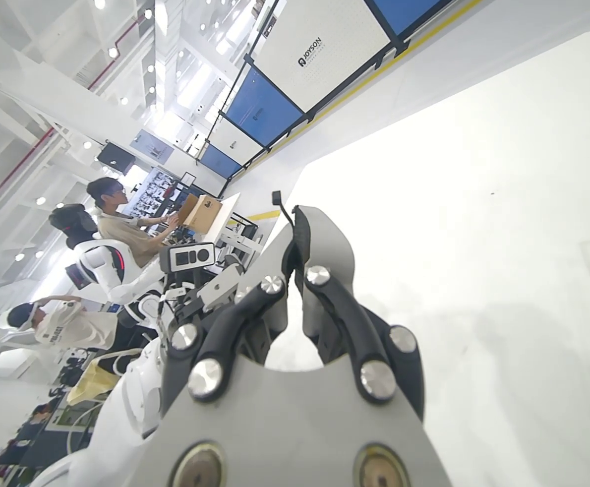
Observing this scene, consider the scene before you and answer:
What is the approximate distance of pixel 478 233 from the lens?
250 mm

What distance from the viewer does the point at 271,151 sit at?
11.767 ft

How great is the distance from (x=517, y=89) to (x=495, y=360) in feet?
1.141

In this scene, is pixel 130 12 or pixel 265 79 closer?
pixel 265 79

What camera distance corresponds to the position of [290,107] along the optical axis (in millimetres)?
2832

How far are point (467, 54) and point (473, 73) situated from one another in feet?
0.702

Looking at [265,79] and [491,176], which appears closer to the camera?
[491,176]

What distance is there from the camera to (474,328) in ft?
0.716

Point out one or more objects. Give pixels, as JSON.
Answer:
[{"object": "black zip tie", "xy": [278, 202]}]

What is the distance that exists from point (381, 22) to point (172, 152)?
405.3 cm

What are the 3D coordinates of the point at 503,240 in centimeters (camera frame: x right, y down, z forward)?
(21.9, -0.4, 22.8)

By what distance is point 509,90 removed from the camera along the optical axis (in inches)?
11.41

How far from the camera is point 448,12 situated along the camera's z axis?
1514 mm

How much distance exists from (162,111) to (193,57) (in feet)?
4.111

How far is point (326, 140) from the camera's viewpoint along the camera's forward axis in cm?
216.8

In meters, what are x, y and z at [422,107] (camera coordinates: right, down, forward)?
(0.805, -0.852, 1.315)

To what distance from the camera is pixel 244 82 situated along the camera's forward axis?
106.91 inches

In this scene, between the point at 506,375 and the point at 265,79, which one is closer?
the point at 506,375
